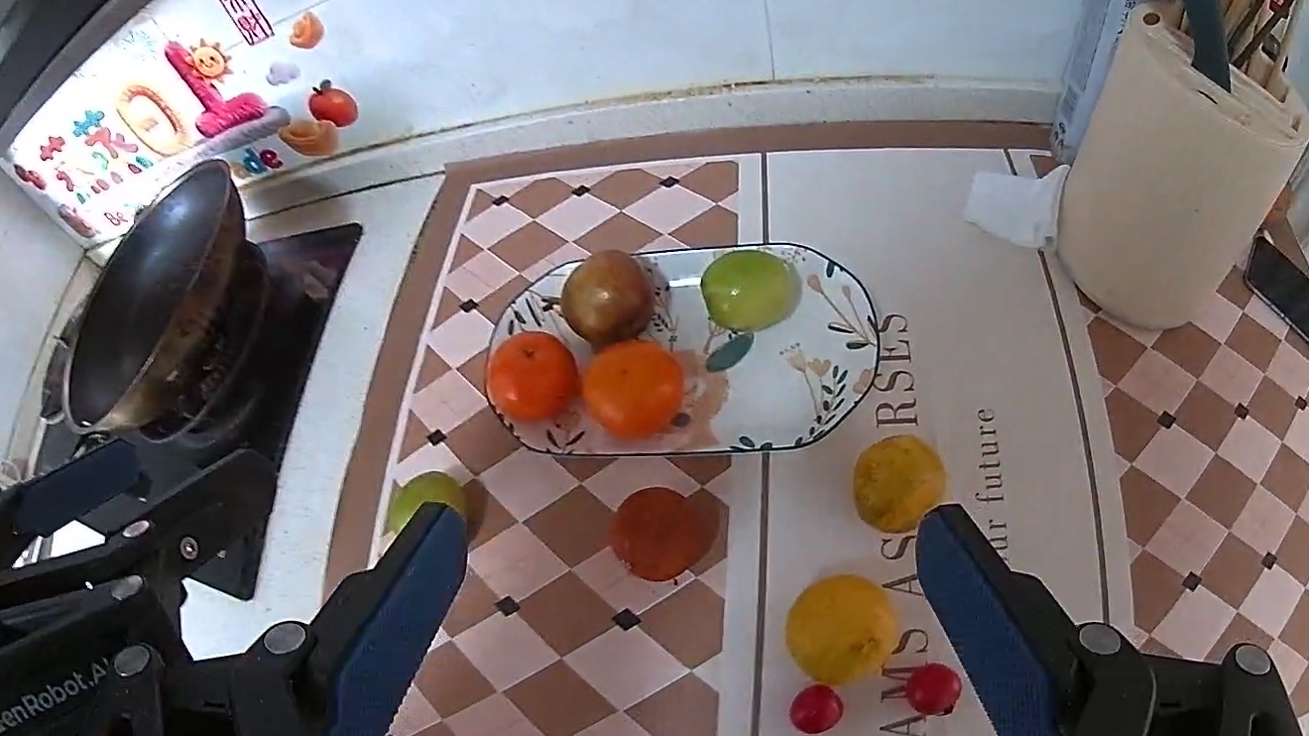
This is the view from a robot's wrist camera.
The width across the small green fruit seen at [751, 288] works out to 0.068 m.
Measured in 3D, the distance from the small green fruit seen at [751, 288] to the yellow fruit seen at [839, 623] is 0.216 m.
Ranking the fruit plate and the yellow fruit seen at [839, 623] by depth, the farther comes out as the fruit plate.
